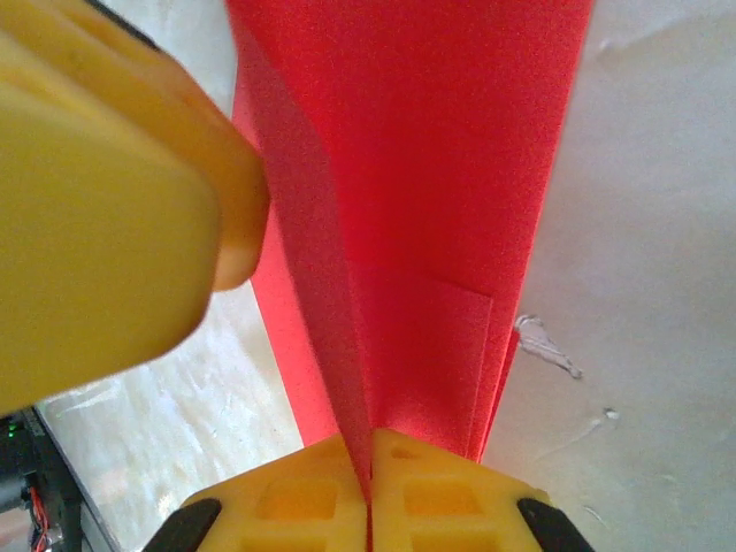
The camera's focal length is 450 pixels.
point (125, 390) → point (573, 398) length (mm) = 210
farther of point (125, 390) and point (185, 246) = point (125, 390)
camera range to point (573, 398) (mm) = 73
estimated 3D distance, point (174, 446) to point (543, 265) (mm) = 170
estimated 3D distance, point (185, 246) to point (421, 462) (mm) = 56
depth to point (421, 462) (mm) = 74
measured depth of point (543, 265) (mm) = 74
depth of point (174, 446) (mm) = 184
